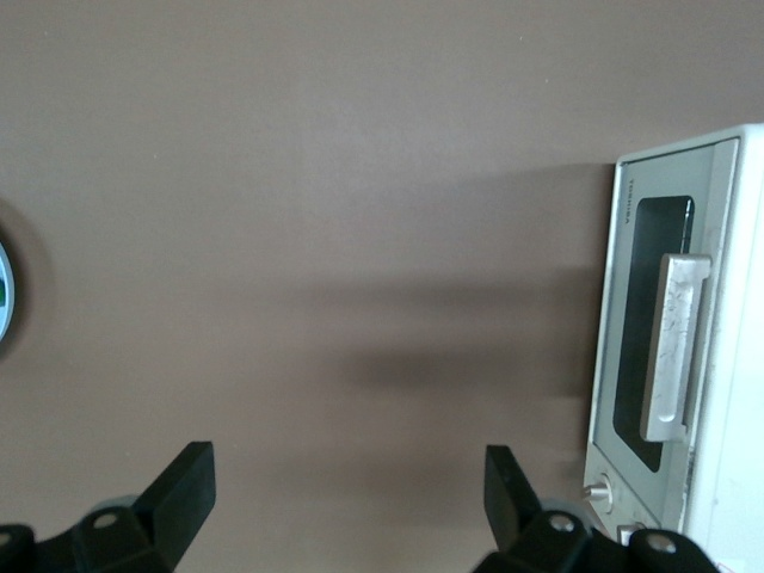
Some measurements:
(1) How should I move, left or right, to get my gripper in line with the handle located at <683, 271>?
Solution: Right.
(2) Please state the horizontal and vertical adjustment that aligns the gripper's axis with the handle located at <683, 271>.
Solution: Right 20.7 cm, up 4.4 cm.
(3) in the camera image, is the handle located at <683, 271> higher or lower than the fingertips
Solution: Higher.
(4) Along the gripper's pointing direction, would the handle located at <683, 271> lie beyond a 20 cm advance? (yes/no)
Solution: No.
